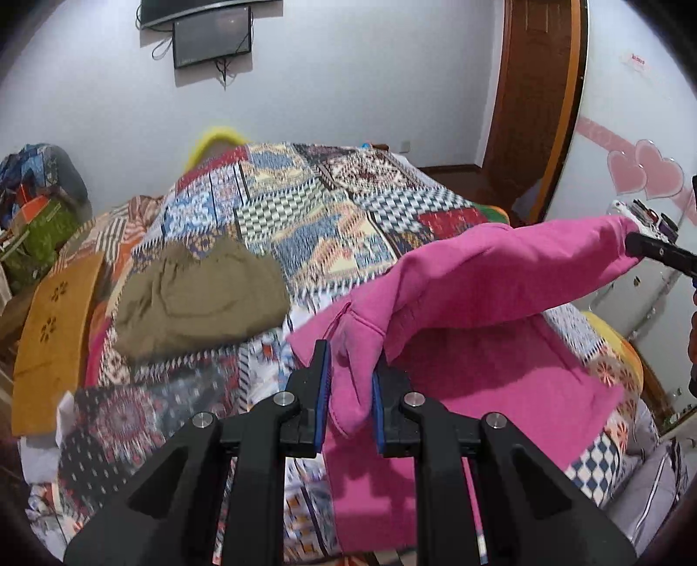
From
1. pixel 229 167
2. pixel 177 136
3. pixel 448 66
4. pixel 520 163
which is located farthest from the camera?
pixel 520 163

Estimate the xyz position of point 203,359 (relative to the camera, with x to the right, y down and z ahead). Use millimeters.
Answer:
(-177, 96, 279)

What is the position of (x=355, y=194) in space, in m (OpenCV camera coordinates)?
(0.010, -0.171, 0.515)

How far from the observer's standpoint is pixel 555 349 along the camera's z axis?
0.23m

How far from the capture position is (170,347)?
26.5cm

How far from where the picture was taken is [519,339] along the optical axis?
23.1cm

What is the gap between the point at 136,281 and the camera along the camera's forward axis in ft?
1.08

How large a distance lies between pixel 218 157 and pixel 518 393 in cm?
82.7

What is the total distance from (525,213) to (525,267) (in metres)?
1.77

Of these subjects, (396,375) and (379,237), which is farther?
(379,237)

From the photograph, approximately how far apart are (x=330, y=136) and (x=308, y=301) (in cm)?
149.3

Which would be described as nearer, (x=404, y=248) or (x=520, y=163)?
(x=404, y=248)

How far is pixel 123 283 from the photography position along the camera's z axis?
409mm

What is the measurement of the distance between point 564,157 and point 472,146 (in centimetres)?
126.8

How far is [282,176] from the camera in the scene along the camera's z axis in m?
0.60

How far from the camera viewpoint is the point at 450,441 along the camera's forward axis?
2.29 inches

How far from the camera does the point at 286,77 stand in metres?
1.11
